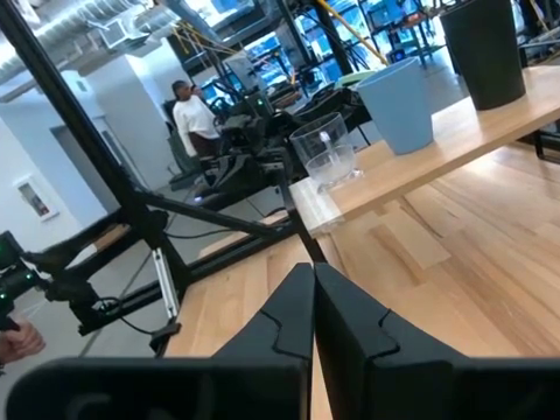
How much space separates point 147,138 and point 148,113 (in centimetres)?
31.7

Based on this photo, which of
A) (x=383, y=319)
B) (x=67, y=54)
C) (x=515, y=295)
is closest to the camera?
(x=383, y=319)

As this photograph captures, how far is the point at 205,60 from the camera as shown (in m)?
4.727

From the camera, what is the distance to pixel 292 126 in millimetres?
735

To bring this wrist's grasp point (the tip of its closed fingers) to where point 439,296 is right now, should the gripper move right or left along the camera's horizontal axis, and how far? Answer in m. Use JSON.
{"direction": "right", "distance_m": 0.179}

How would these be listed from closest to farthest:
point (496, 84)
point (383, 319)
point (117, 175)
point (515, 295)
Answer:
point (383, 319) < point (515, 295) < point (496, 84) < point (117, 175)

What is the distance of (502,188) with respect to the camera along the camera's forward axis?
1.957ft

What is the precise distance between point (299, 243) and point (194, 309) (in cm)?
24.4

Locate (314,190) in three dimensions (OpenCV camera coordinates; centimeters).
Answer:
(4.9, -2.7, 53.4)

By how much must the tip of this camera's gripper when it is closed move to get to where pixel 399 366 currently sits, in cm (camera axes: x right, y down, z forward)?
(0.6, 0.3, -5.7)

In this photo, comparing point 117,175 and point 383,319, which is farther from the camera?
point 117,175

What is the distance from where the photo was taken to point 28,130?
14.714 feet

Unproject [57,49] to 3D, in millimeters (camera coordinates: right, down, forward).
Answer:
(-2289, -1654, 3853)

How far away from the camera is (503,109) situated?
46.9 cm

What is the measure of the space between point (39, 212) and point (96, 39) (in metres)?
2.122

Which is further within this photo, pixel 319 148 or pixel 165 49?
pixel 165 49

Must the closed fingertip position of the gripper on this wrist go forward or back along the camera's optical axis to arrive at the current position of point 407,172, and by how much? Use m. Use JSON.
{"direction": "forward", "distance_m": 0.332}

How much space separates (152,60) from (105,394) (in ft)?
17.918

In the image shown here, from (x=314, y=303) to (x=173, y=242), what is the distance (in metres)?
0.869

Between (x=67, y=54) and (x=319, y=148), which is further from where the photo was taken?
(x=67, y=54)

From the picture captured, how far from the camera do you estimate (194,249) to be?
0.978 m

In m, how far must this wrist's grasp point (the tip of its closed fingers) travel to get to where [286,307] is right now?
0.035

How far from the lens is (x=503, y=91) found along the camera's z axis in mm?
466

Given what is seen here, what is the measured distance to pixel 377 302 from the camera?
0.258ft

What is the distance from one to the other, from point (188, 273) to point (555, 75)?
743 mm

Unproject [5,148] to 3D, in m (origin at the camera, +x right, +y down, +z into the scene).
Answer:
(-3.113, -0.694, 4.232)

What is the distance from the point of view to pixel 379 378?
0.183 ft
